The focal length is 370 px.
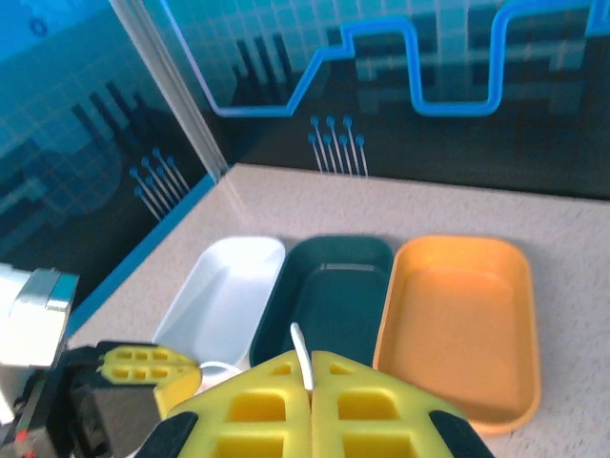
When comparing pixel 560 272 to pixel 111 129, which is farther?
pixel 111 129

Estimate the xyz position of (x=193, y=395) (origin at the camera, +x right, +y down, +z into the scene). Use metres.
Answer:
(-0.078, 0.112, 0.255)

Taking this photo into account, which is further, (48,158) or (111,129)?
(111,129)

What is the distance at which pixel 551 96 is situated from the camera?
1.644ft

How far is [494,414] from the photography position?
40.2 centimetres

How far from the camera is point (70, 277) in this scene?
0.220 m

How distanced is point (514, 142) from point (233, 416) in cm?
62.7

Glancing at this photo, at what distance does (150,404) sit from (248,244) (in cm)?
42.6

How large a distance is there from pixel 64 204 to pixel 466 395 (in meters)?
0.744

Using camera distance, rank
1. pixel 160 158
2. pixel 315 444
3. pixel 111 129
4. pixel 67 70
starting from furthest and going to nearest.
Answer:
pixel 160 158
pixel 111 129
pixel 67 70
pixel 315 444

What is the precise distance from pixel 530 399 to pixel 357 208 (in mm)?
425

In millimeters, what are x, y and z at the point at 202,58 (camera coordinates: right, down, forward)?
(-214, -359, 766)

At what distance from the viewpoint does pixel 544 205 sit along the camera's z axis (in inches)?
23.01

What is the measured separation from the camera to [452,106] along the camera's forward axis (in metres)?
0.579

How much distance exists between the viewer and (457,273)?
0.535 metres

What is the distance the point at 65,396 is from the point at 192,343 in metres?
0.383

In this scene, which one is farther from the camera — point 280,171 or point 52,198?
point 280,171

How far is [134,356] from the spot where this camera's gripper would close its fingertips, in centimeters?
20.4

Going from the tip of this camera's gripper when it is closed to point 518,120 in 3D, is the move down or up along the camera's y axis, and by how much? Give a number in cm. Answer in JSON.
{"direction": "up", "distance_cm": 20.0}

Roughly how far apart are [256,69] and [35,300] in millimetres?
633

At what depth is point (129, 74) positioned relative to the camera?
30.32 inches

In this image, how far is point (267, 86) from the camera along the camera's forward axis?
73.6cm

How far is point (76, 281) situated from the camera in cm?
22.0

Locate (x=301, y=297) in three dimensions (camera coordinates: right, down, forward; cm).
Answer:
(-0.7, 10.1, 58.8)

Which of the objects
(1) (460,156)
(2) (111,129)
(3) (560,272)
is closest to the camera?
(3) (560,272)

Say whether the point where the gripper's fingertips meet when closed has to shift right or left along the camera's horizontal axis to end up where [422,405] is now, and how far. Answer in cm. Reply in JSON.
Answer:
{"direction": "right", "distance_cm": 1.9}

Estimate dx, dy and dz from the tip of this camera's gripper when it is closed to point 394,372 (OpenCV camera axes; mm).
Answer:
(107, 138, 367)
